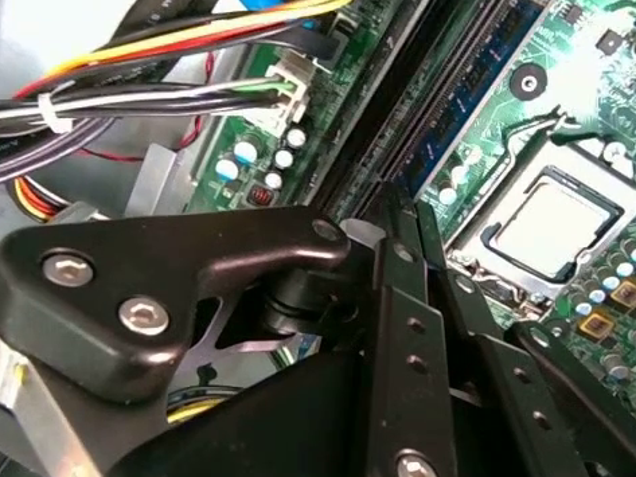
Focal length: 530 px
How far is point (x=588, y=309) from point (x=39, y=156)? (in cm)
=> Best guess: 19.3 centimetres.
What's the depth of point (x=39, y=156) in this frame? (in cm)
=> It's 14.4 centimetres away.
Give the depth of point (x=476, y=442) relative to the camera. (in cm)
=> I'd say 8.4 centimetres.
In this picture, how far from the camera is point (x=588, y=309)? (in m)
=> 0.200 metres from the camera.
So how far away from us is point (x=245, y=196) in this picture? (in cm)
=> Estimated at 19.6 centimetres.
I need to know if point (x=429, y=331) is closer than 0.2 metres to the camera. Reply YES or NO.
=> YES
